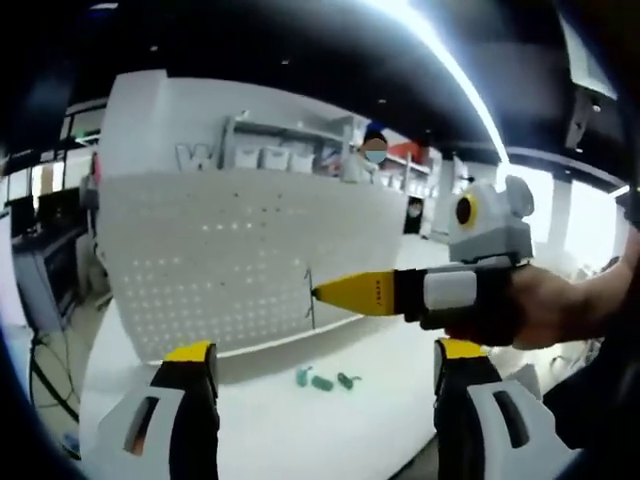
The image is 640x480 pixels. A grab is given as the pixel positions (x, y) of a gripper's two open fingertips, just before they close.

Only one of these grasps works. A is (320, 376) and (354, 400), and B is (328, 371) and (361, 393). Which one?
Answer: B

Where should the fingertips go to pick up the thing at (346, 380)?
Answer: [[336, 374], [354, 390]]

